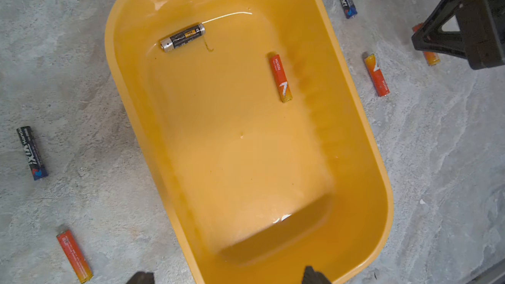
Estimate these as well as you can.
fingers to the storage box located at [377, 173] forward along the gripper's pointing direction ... 108 mm
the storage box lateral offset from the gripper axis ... right by 118 mm
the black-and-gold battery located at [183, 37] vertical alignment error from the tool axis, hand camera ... up by 55 mm
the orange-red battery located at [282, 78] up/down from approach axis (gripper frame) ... up by 20 mm
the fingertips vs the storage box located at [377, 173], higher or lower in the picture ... lower
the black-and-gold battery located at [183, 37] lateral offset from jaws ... left by 44 mm
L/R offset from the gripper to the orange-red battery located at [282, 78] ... right by 48 mm
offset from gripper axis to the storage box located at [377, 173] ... right by 118 mm / down by 33 mm
